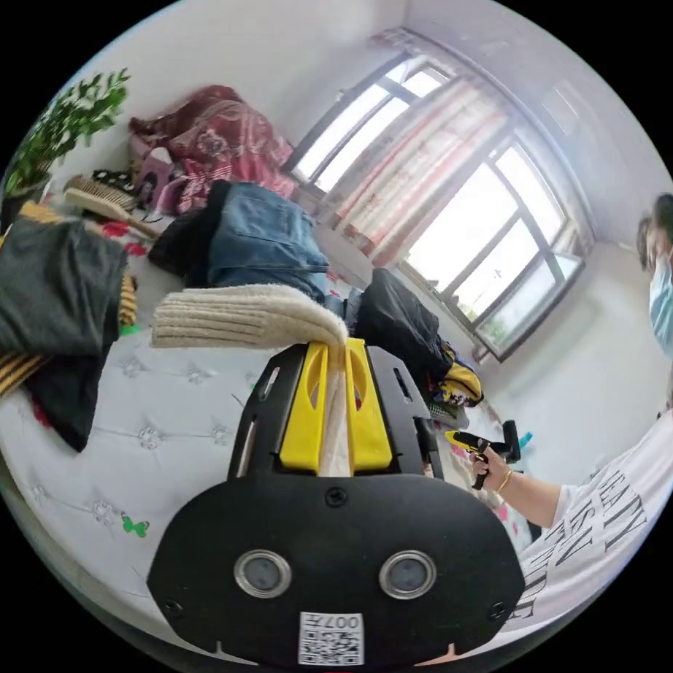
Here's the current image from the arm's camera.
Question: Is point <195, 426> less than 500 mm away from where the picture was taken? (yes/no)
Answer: Yes

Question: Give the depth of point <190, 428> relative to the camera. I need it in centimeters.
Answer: 28.1 cm

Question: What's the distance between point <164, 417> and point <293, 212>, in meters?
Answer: 0.680 m

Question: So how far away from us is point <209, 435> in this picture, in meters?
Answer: 0.294 m

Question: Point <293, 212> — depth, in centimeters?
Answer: 62.3 cm

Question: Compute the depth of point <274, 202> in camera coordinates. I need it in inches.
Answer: 22.9 in

